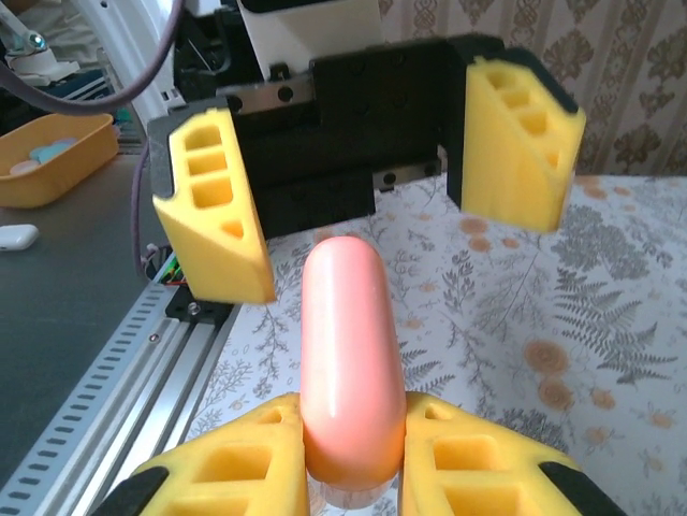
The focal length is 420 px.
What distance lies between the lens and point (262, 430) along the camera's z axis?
0.246 feet

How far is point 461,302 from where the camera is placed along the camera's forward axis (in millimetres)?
463

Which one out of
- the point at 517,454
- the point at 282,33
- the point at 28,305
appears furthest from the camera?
the point at 28,305

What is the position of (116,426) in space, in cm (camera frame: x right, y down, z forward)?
(-20.7, 15.1, 37.3)

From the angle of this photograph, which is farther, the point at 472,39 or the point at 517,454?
the point at 472,39

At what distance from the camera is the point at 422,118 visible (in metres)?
0.172

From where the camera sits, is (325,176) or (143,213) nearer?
(325,176)

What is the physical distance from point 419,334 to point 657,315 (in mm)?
249

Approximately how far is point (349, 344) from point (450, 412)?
2.4 centimetres

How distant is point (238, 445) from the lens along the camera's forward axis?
71 millimetres

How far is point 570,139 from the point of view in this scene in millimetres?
121

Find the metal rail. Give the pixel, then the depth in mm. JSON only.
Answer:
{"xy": [162, 376], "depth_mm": 412}

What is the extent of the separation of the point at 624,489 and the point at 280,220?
0.326 meters

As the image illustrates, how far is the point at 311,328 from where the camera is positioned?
0.290ft

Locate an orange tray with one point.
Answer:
(54, 151)

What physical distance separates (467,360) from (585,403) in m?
0.105

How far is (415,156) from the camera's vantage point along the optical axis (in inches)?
7.19

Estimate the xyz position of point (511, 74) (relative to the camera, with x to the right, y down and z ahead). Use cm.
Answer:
(5.6, -6.2, 14.0)

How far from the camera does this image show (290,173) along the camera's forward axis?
0.174m
